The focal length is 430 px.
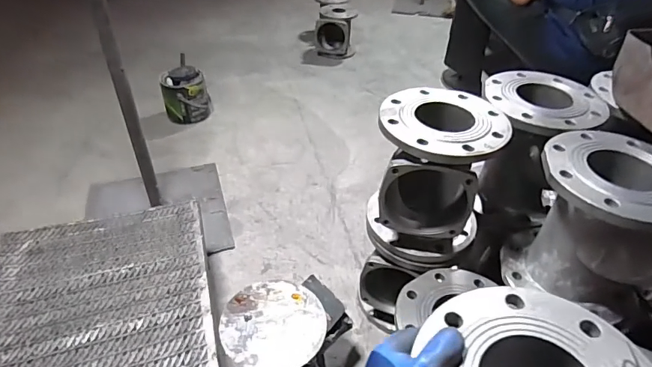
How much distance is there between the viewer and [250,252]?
44.70 inches

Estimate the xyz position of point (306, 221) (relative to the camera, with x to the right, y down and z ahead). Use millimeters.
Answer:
(-54, 108, 1233)

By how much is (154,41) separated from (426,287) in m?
2.034

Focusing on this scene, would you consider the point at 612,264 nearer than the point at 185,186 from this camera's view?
Yes

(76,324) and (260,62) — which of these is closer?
(76,324)

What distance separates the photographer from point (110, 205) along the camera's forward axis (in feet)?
4.018

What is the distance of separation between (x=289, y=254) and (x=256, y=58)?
120.5cm

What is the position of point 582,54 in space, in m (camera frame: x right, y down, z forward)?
(0.738, -0.372, 1.243)

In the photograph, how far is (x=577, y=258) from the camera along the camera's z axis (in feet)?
2.211

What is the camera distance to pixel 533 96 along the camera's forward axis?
81.2 cm

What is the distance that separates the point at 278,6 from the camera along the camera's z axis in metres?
2.594

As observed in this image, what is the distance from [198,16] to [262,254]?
1.834 m

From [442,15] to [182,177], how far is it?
1893 millimetres

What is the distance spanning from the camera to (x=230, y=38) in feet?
7.203

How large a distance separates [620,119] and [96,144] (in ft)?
5.044

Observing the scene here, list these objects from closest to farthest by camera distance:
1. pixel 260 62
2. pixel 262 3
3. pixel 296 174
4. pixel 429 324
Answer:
pixel 429 324 < pixel 296 174 < pixel 260 62 < pixel 262 3

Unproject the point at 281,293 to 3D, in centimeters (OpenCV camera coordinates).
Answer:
(-7.7, 19.1, 74.7)

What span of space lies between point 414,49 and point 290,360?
69.55 inches

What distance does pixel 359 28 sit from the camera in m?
2.381

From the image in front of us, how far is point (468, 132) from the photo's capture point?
694 mm

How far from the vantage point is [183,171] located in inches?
53.35

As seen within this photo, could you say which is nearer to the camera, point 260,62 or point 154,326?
point 154,326

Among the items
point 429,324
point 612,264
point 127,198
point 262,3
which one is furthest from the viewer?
point 262,3
